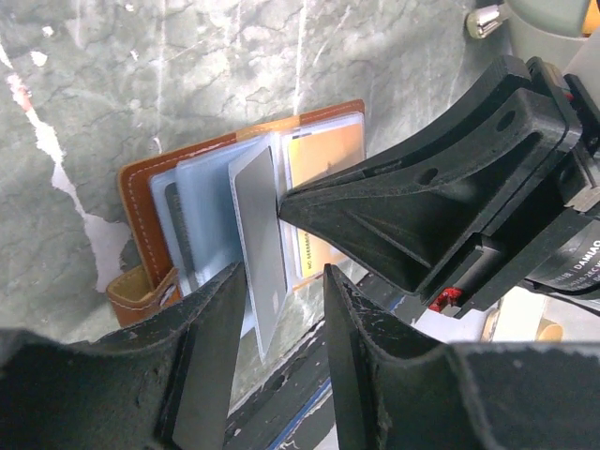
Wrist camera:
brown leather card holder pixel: [136, 201]
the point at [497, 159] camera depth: 13.2 centimetres
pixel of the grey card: [261, 235]
